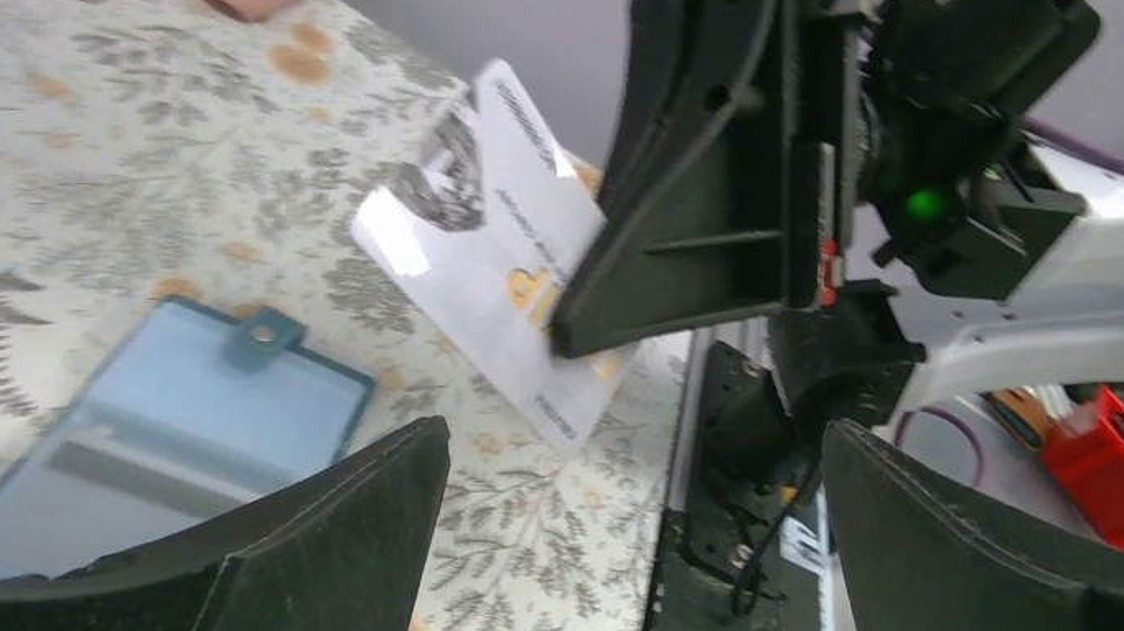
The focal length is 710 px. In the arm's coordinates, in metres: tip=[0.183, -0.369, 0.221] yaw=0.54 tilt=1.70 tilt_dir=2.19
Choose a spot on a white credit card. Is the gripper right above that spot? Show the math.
White credit card: pixel (475, 226)
Spot straight below the gripper: below the picture
Offset right in the picture ≈ -0.045 m
Offset up in the picture ≈ 0.029 m
Picture right, in the arm's axes = (cos(yaw), sin(yaw)) = (cos(0.54), sin(0.54)) = (0.858, 0.514)
Picture up, in the arm's axes = (-sin(yaw), cos(yaw)) = (-0.514, 0.858)
Move = offset right × picture right + offset up × picture up = -0.045 × (0.858, 0.514) + 0.029 × (-0.514, 0.858) = (-0.054, 0.002) m
Goal = tip + move = (0.183, -0.369) + (-0.054, 0.002) = (0.129, -0.367) m
Length of the move = √((-0.054)² + 0.002²) = 0.054 m
Lined up (within 0.02 m)? 0.054 ≥ 0.02, so no
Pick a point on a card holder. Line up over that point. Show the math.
Card holder: pixel (213, 414)
Spot straight below the gripper: below the picture
Offset right in the picture ≈ -0.096 m
Offset up in the picture ≈ 0.106 m
Picture right, in the arm's axes = (cos(yaw), sin(yaw)) = (cos(0.54), sin(0.54)) = (0.858, 0.514)
Picture up, in the arm's axes = (-sin(yaw), cos(yaw)) = (-0.514, 0.858)
Move = offset right × picture right + offset up × picture up = -0.096 × (0.858, 0.514) + 0.106 × (-0.514, 0.858) = (-0.137, 0.042) m
Goal = tip + move = (0.183, -0.369) + (-0.137, 0.042) = (0.046, -0.327) m
Length of the move = √((-0.137)² + 0.042²) = 0.143 m
Lined up to begin with (within 0.02 m)? 0.143 ≥ 0.02, so no
